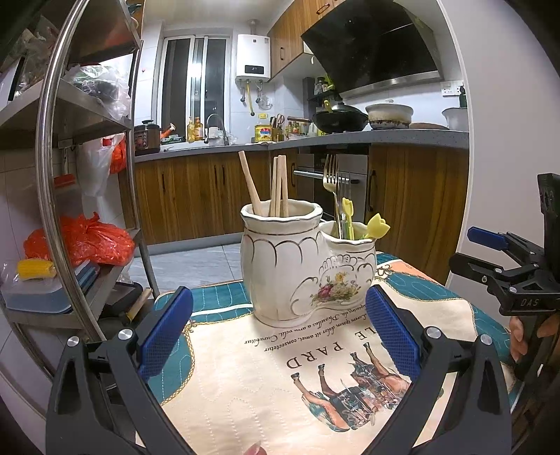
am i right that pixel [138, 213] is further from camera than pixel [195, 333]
Yes.
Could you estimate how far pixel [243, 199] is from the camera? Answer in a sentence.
I'd say 1662 millimeters.
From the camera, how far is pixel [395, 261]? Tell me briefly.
357 millimeters, roughly.
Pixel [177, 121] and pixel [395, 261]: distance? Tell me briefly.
Around 2248 millimeters, point to point.
